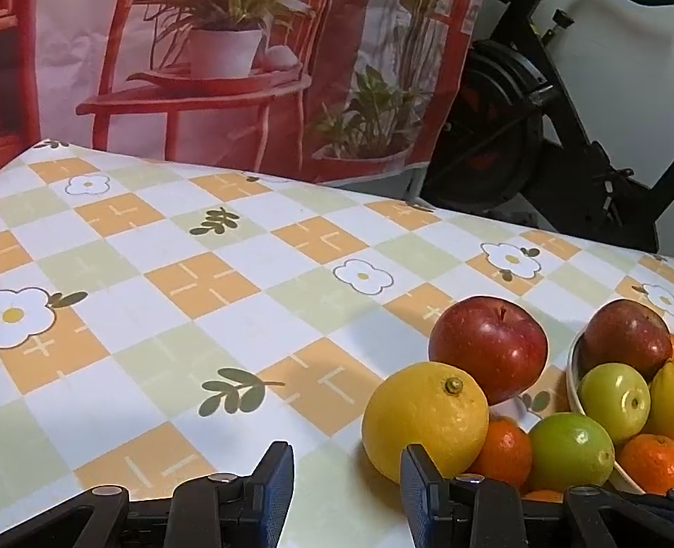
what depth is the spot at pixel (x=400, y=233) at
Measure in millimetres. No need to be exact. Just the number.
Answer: 446
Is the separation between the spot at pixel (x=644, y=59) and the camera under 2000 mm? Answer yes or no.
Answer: yes
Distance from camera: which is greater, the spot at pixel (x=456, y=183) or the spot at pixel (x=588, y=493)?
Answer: spot at pixel (x=456, y=183)
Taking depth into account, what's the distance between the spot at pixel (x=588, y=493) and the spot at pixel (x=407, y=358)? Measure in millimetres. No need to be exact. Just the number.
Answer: 224
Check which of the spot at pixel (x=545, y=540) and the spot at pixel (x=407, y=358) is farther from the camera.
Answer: spot at pixel (x=407, y=358)
